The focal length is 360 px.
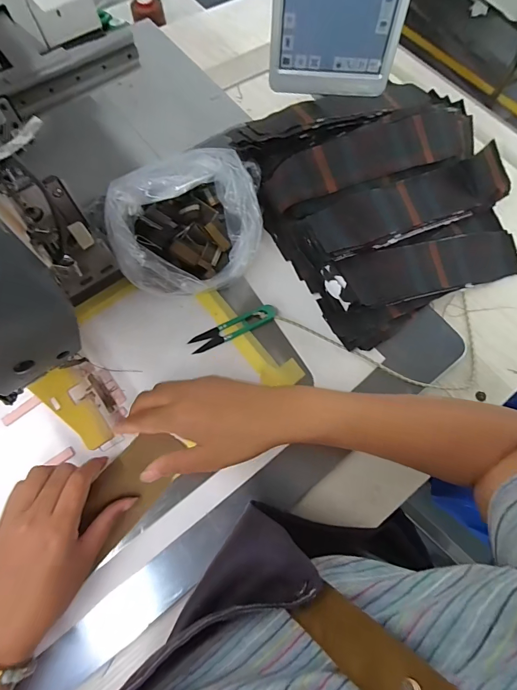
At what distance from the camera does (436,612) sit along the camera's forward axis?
199 millimetres

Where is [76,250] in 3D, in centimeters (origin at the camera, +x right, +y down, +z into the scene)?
(-19.5, -10.1, 38.3)

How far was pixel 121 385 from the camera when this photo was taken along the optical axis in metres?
0.392

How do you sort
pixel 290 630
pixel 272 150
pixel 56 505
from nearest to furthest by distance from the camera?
pixel 290 630 < pixel 56 505 < pixel 272 150

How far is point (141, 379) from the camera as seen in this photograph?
393 millimetres

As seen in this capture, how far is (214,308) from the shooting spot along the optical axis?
1.403 ft

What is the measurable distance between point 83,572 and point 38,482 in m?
0.087

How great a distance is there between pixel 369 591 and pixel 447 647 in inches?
2.18

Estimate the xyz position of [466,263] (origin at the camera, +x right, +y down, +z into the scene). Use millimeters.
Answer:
(257, -101, 442)

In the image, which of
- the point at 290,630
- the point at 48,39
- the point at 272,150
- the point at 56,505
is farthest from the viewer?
the point at 48,39

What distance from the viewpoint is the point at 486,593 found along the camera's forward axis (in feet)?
0.626

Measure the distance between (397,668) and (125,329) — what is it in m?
0.367

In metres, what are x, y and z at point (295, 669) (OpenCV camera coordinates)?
(0.022, 0.195, 0.215)

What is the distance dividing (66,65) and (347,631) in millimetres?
667

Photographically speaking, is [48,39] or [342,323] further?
[48,39]

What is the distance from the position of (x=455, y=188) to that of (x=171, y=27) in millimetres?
607

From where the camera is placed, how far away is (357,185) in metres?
0.425

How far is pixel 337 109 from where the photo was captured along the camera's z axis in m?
0.484

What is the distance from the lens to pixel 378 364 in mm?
403

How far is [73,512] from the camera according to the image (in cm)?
29.5

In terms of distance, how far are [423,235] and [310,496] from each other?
13.19 inches

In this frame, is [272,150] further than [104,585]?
Yes

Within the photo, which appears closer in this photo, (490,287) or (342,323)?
(342,323)
